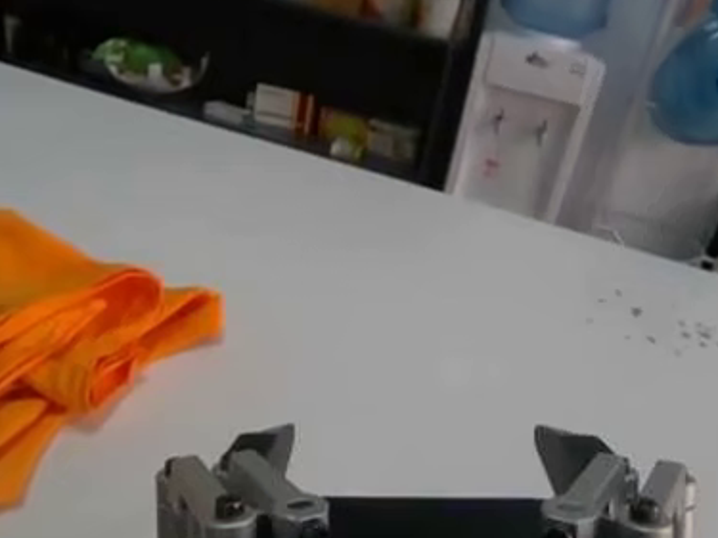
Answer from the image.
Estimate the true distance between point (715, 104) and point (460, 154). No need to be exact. 581 millimetres.
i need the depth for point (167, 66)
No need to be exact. 2002 millimetres.
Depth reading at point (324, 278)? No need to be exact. 493 millimetres.
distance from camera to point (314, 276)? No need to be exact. 490 millimetres.
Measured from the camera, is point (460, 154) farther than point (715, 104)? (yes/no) Yes.
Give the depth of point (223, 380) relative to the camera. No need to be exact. 369 millimetres.
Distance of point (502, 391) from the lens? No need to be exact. 402 millimetres.
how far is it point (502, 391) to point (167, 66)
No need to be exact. 1879 millimetres.
